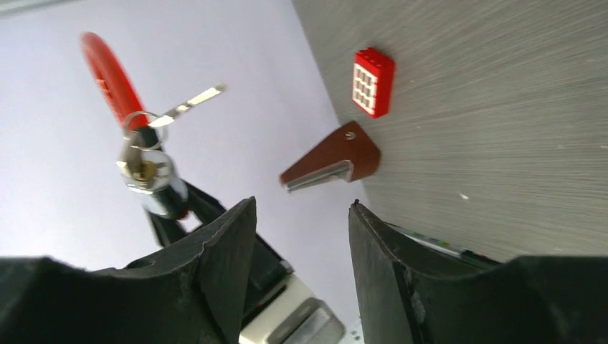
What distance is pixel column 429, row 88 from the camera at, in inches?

17.1 in

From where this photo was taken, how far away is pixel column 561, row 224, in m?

0.339 m

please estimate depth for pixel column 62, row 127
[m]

0.628 m

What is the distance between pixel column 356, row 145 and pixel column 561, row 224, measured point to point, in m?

0.362 m

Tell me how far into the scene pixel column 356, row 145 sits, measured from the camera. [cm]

63.1 cm

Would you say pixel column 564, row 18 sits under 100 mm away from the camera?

No

